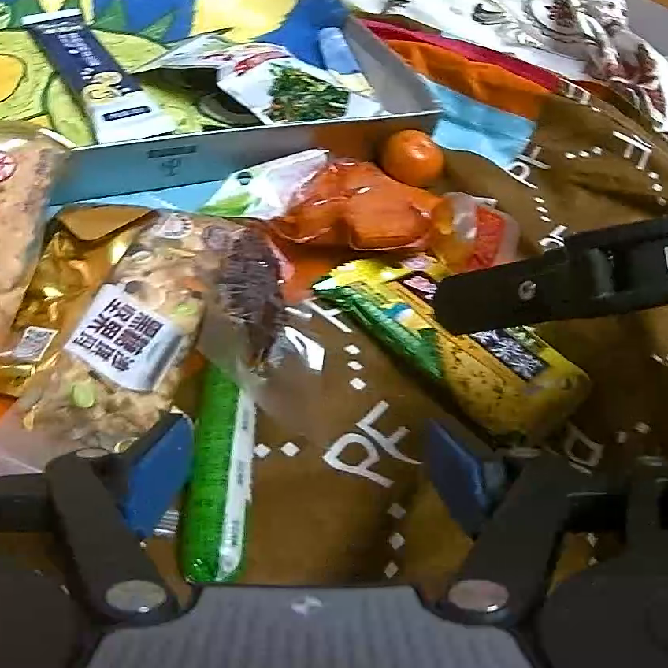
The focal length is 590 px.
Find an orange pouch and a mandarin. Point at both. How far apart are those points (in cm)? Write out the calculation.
Orange pouch: pixel (368, 211), depth ≈ 25.4 cm
Mandarin: pixel (411, 156), depth ≈ 31.2 cm
Difference across the image ≈ 4.9 cm
Depth difference = 31.2 - 25.4 = 5.8 cm
Distance = √(difference across the image² + depth difference²) = √(4.9² + 5.8²) = 7.6 cm
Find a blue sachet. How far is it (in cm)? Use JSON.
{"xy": [92, 77], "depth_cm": 32.2}
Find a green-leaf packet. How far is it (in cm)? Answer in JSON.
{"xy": [297, 85], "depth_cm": 35.2}
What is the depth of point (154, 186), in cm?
28.3
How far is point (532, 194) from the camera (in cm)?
33.5
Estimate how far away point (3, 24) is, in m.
0.358
